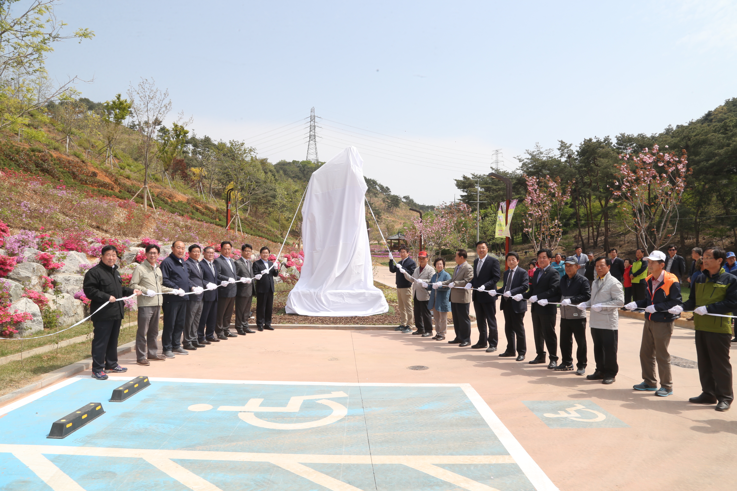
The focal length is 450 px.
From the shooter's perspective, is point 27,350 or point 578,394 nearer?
point 578,394

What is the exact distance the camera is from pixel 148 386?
19.0 feet

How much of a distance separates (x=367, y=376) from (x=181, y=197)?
35283mm

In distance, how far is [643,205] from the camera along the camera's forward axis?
24.6 meters

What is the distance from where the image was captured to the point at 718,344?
5.17 m

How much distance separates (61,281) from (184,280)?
14.2 feet

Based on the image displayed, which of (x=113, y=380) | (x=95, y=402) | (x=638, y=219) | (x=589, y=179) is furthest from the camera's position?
(x=589, y=179)

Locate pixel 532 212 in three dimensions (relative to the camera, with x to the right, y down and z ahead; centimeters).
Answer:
(1107, -221, 3036)

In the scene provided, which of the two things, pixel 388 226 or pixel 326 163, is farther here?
pixel 388 226

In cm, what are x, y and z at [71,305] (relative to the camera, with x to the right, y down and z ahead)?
(-621, 126, 939)

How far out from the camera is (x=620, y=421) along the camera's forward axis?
4719 mm

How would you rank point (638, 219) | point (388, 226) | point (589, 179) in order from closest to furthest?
point (638, 219), point (589, 179), point (388, 226)

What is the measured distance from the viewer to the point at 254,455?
3873 mm

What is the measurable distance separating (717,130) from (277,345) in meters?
28.7

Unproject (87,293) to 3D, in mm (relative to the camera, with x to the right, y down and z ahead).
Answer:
(-3714, 629, 5934)

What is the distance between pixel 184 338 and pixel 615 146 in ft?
126

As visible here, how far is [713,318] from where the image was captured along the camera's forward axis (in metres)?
5.20

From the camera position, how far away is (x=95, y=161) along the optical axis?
33781mm

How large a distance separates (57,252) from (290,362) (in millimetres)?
7857

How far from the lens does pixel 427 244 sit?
39.9 meters

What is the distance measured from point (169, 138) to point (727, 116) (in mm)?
37270

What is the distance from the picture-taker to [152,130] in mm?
24250

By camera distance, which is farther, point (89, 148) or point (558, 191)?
point (89, 148)
